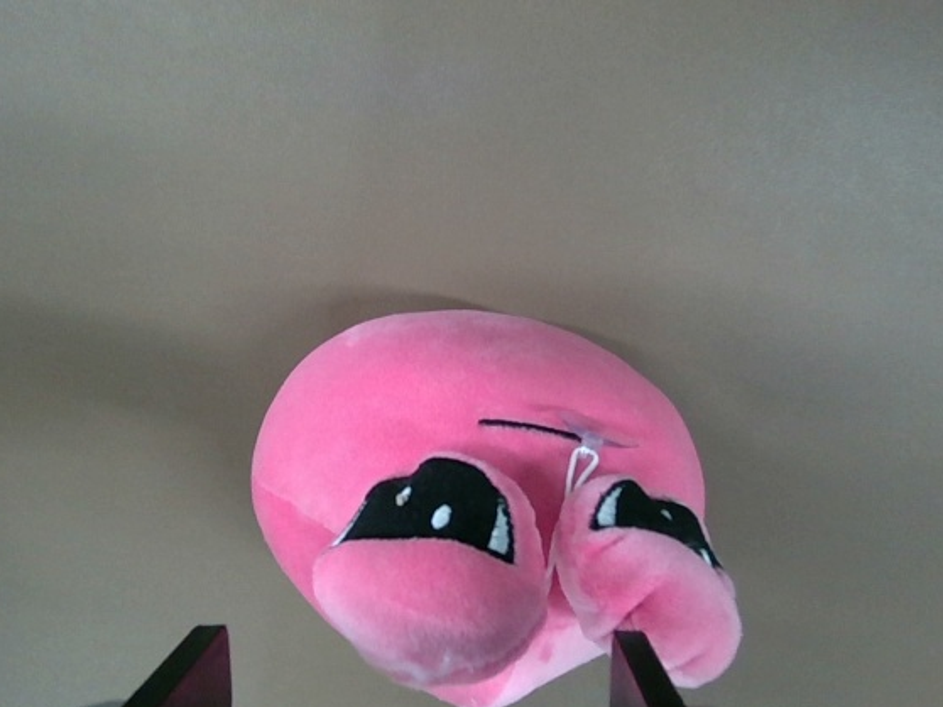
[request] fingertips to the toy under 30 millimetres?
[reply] No
